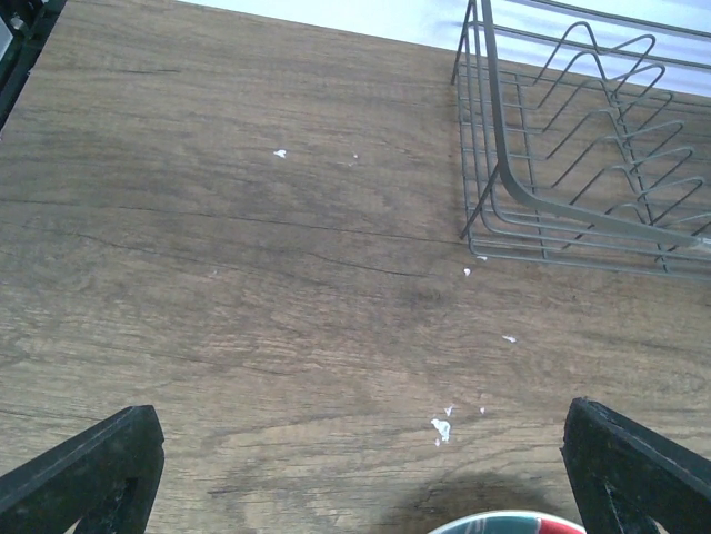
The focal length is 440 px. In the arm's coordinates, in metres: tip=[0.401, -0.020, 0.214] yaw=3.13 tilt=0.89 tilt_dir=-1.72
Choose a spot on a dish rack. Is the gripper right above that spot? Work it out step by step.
Dish rack: at (623, 184)
Going straight down, the gripper lands at: (311, 462)
Offset right in the picture ≈ 0.287 m
Offset up in the picture ≈ 0.242 m
Picture right, in the arm's axes = (cos(yaw), sin(yaw)) = (cos(3.13), sin(3.13)) = (-1.000, 0.012)
Picture up, in the arm's axes = (-sin(yaw), cos(yaw)) = (-0.012, -1.000)
Move = offset right · picture right + offset up · picture up = 0.287 · (-1.000, 0.012) + 0.242 · (-0.012, -1.000) = (-0.290, -0.239) m
New position = tip + move = (0.401, -0.020) + (-0.290, -0.239) = (0.111, -0.259) m
Distance to move = √((-0.290)² + (-0.239)²) = 0.376 m
Lined up (within 0.02 m)? 0.376 ≥ 0.02, so no
